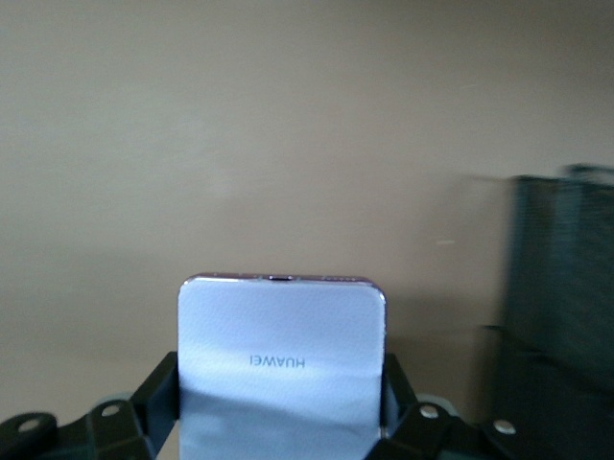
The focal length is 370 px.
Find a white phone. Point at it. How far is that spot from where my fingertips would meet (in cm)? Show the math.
Where the fingertips would meet: at (285, 366), depth ≈ 16.4 cm
White phone: at (282, 352), depth ≈ 13.6 cm
Forward = object depth − fingertip depth = 13.6 − 16.4 = -2.8 cm
Right of the fingertips ≈ 0.1 cm
Down from the fingertips ≈ -1.5 cm
Straight-line distance = √(forward² + right² + down²) = √((-2.8)² + 0.1² + (-1.5)²) = 3.2 cm
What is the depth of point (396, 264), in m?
0.323
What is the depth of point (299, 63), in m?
0.317
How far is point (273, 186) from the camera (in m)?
0.318
